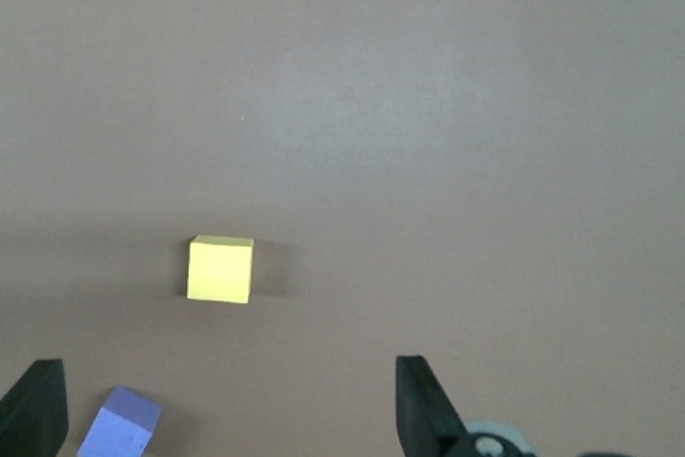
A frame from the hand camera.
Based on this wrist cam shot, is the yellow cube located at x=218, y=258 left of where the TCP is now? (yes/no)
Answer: yes
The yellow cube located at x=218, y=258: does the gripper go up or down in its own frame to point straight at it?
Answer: down
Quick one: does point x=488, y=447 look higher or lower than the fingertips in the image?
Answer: lower
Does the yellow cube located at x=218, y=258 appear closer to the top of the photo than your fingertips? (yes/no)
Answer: yes
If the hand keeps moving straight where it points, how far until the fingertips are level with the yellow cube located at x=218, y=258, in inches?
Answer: 16.1in
